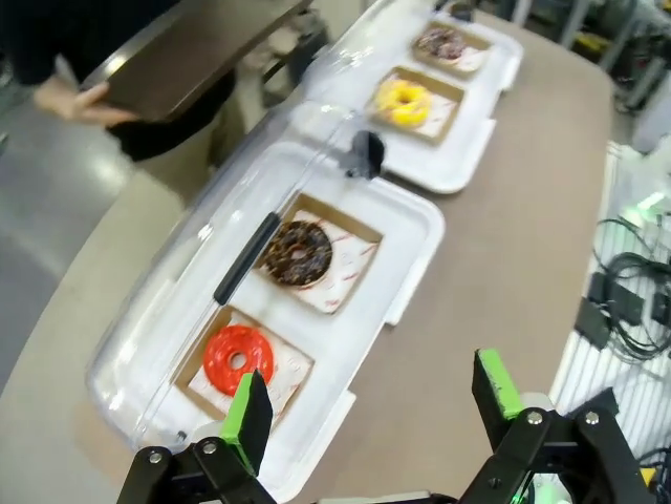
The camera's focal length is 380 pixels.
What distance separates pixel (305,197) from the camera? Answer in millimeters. Around 530 millimeters.
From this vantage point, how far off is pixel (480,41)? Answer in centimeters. Around 66.0 centimeters.
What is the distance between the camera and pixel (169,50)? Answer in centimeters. Around 51.1 centimeters.
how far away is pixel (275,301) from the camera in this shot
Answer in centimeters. Around 49.8 centimeters.
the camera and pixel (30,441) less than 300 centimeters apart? Yes.
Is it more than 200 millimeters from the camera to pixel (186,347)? Yes.
